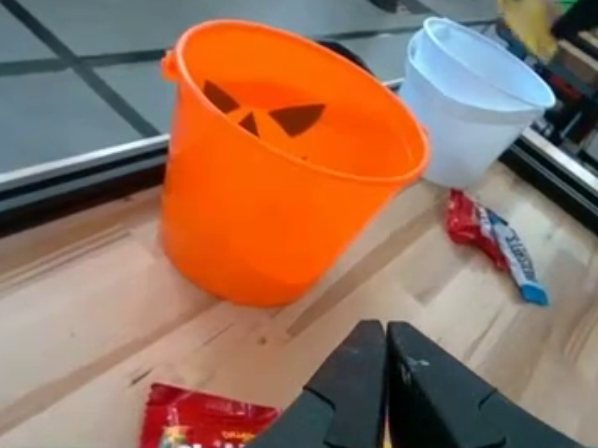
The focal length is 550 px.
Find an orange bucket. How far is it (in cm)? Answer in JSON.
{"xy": [262, 232], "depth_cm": 27.9}
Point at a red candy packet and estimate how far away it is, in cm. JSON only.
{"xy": [199, 423], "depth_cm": 25.3}
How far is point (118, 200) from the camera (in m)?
0.341
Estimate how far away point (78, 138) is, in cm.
167.3
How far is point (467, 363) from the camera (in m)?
0.378
